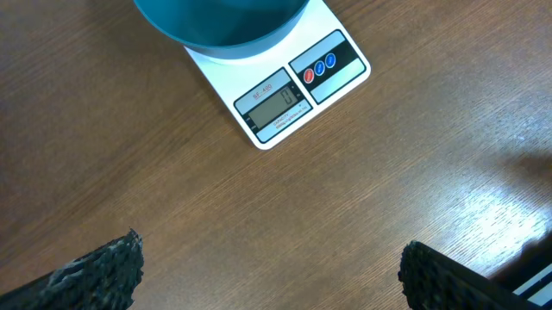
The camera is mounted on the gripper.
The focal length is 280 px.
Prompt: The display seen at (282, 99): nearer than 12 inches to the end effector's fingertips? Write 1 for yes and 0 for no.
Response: 1

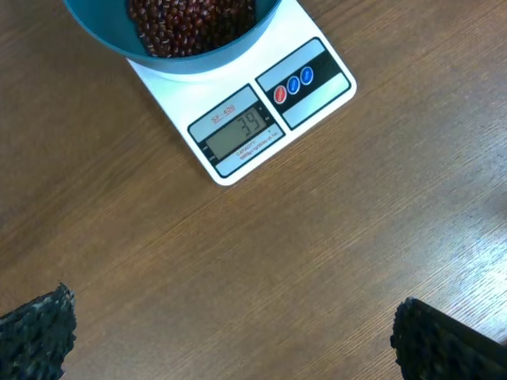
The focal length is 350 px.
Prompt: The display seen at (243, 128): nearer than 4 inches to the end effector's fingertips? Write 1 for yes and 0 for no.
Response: 0

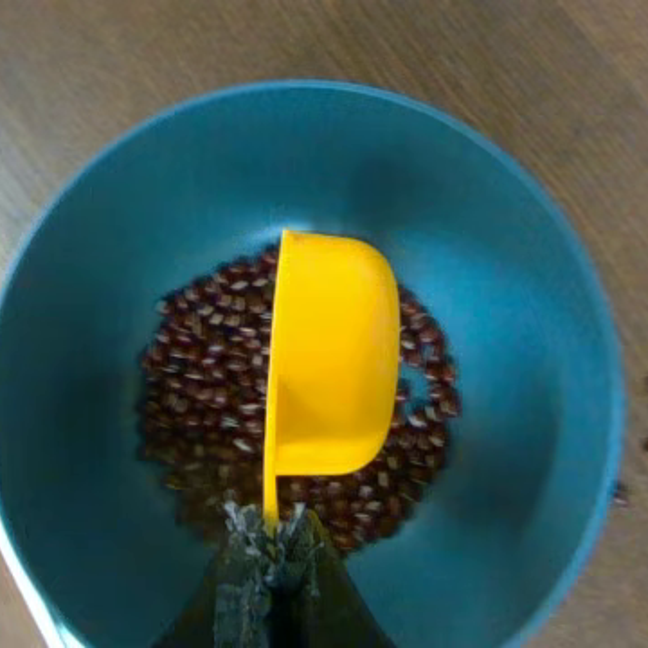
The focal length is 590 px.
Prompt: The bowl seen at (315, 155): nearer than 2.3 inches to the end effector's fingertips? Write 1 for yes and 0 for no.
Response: 0

